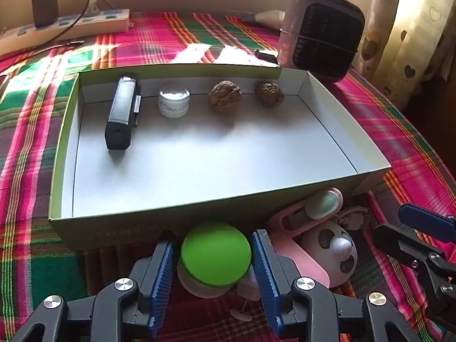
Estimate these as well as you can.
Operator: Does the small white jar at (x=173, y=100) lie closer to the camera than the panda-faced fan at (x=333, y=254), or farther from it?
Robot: Farther
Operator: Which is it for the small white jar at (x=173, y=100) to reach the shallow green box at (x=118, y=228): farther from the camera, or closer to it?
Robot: Closer
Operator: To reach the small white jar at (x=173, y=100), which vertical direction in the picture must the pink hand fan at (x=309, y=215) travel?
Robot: Up
